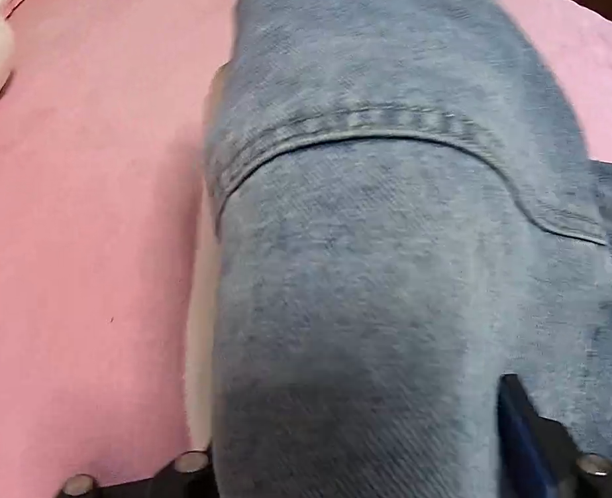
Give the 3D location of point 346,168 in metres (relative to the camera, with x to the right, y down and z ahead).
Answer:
(0.008, -0.017, 0.085)

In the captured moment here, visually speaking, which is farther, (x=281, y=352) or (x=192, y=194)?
(x=192, y=194)

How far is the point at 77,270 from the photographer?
309 millimetres

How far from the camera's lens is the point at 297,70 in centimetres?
10.3

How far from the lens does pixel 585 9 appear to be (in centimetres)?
78.5

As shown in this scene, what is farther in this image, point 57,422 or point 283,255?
point 57,422

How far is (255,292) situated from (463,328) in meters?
0.042

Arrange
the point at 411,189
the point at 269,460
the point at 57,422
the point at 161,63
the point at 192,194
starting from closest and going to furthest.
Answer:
the point at 269,460 < the point at 411,189 < the point at 57,422 < the point at 192,194 < the point at 161,63

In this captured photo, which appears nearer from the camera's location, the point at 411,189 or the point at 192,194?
the point at 411,189

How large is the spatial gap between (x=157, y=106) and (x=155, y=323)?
0.789 ft

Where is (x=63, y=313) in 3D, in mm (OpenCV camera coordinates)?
(-202, 47, 290)

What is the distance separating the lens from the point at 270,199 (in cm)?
8.6

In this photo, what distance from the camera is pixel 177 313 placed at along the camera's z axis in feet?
0.996

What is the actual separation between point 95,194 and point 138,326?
0.138 metres

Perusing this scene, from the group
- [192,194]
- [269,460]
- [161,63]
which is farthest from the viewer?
[161,63]

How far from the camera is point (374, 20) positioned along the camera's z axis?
11.7 centimetres

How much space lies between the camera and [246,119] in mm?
100

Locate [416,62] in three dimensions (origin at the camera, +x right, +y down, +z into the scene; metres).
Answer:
(0.029, -0.054, 0.106)

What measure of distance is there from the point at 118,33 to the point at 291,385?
23.04 inches

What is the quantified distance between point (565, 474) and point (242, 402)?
6.3 centimetres

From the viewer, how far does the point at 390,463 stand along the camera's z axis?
61 mm

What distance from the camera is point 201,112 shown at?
40.9 centimetres

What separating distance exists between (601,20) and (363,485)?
4.099 ft
